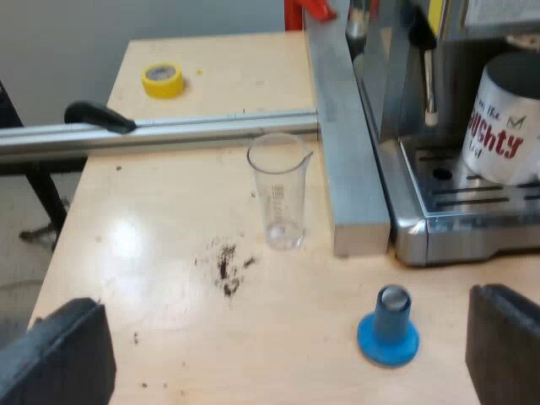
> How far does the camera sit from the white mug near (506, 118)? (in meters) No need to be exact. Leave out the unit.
0.43
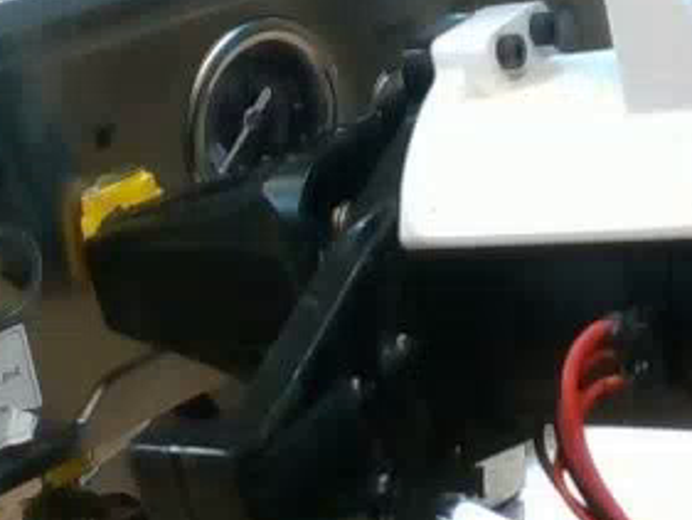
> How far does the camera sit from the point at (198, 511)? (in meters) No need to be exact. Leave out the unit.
0.23
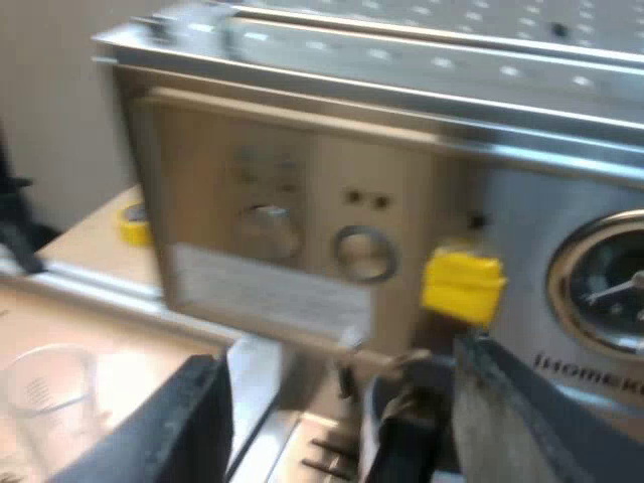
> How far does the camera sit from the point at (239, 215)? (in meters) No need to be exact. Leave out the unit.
0.20
